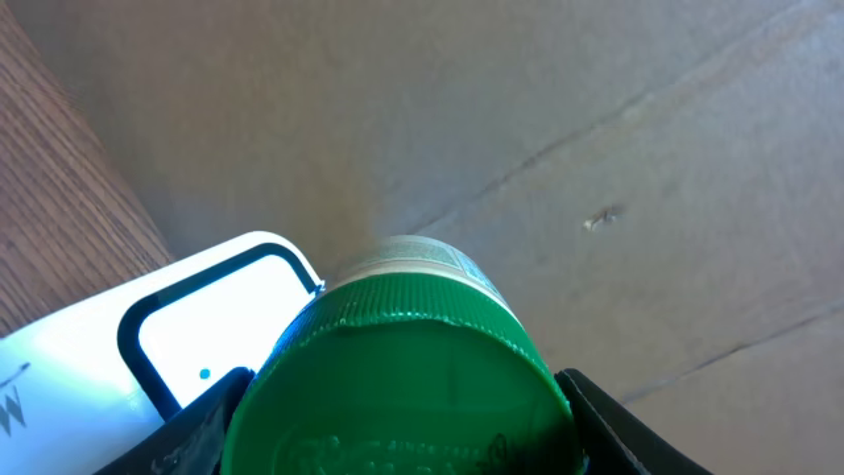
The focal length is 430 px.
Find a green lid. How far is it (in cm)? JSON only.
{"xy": [402, 387], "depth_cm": 7.5}
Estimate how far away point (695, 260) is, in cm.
21.7
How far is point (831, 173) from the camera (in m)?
0.200
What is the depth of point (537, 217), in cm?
22.8
